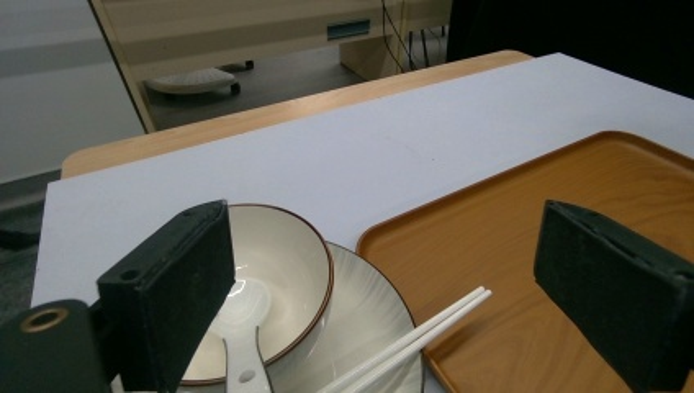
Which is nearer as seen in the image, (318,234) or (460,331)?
(318,234)

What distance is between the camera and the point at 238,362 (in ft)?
0.477

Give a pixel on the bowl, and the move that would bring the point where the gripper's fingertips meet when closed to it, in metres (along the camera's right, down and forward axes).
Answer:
(279,274), offset (-0.055, 0.045, 0.126)

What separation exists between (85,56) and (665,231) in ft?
4.581

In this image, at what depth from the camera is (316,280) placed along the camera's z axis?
21.2 centimetres

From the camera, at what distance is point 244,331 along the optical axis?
0.683 ft

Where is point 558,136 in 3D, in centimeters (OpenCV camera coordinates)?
(25.7, -7.3, 42.9)

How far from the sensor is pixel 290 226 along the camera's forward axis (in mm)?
224

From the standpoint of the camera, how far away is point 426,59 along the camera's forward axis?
1.839m

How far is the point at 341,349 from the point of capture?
22.4 cm

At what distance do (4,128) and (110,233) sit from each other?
1.145 meters

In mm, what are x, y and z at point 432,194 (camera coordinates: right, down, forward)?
(84, -3, 347)

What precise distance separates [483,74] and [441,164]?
279 millimetres

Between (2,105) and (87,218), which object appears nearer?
(87,218)

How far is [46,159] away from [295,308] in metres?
1.358

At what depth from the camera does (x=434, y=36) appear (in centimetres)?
201.9

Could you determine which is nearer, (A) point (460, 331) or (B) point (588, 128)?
(A) point (460, 331)

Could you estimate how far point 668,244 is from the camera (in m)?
0.295
